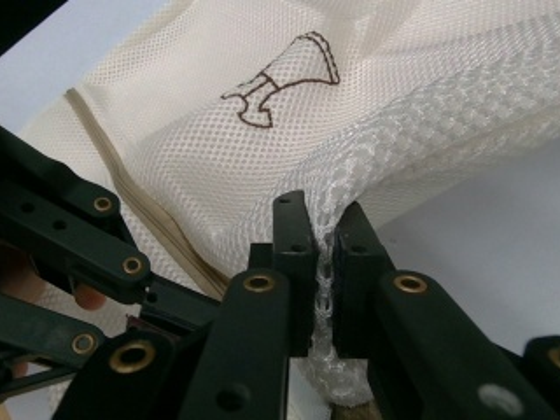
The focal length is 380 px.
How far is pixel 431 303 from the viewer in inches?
2.52

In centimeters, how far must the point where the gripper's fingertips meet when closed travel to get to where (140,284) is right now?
5.4

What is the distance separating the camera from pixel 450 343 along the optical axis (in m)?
0.055

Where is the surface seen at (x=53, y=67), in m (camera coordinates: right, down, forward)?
(-0.225, -0.142, 0.375)

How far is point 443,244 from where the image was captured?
18.2 centimetres

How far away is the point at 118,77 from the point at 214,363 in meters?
0.324

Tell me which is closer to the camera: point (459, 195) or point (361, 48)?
point (459, 195)

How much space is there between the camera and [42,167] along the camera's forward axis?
0.387 feet

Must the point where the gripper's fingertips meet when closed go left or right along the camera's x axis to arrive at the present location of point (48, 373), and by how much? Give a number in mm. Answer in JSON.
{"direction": "left", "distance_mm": 69}

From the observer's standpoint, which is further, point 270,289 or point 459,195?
point 459,195

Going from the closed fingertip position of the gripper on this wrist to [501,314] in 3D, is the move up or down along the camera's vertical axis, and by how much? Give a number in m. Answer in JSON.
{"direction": "down", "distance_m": 0.038}

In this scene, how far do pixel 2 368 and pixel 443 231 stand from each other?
177mm

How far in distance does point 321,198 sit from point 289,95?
0.144m

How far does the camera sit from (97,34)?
380mm

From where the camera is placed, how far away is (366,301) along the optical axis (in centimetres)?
7.8

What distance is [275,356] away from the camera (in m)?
0.054

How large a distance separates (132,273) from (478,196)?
6.40 inches

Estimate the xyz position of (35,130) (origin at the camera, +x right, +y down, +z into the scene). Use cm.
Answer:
(-20.5, -6.7, 31.6)

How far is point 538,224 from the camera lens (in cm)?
17.4

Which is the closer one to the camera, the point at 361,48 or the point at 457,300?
the point at 457,300

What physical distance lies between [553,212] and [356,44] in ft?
0.476

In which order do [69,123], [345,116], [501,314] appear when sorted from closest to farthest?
[501,314]
[345,116]
[69,123]

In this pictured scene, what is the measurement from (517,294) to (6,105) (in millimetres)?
443

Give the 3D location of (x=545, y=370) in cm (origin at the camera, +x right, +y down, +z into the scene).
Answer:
(3.7, 2.2, 5.3)

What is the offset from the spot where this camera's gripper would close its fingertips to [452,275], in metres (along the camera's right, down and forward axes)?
(0.070, 0.024, 0.062)

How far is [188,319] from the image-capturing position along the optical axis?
4.52 inches

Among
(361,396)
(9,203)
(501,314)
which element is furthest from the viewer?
(501,314)
